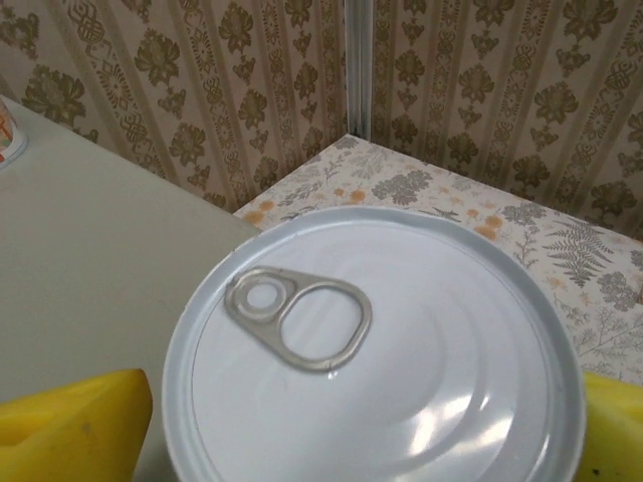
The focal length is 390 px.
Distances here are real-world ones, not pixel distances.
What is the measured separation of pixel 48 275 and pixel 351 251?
157 millimetres

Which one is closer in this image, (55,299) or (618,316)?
(55,299)

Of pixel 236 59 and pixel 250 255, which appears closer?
pixel 250 255

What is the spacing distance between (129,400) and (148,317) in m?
0.076

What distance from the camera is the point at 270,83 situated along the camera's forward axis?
2.313 feet

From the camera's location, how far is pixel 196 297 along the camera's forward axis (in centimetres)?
8.5

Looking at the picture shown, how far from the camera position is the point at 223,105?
649mm

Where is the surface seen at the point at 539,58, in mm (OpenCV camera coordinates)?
(346, -296, 626)

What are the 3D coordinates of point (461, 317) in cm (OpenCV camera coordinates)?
(2.8, 1.6, 8.0)

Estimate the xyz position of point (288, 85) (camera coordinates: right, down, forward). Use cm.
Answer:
(-6.9, -29.6, 74.2)

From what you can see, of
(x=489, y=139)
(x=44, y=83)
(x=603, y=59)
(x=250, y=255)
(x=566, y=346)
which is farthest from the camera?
(x=489, y=139)

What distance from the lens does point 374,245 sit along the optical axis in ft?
0.305

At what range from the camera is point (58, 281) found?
0.570 feet

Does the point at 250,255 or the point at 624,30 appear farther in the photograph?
the point at 624,30

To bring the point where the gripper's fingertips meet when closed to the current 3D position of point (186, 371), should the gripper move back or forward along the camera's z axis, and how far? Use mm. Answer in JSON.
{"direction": "back", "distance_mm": 18}

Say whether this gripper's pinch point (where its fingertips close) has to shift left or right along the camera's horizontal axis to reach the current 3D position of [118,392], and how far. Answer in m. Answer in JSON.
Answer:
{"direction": "left", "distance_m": 0.045}

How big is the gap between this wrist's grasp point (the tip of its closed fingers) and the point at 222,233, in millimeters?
114

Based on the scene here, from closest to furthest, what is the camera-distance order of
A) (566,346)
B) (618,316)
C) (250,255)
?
1. (566,346)
2. (250,255)
3. (618,316)

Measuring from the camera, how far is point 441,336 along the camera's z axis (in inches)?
3.03

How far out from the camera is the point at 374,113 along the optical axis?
3.005ft

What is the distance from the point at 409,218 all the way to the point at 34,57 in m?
0.518

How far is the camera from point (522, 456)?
0.204ft

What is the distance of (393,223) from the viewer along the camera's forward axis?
0.097 meters

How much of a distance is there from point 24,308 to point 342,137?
2.777 ft

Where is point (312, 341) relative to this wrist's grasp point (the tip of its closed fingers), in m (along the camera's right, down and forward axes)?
(-0.004, -0.014, -0.016)

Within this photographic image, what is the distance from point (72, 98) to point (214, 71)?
0.212 metres

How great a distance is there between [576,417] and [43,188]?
268 mm
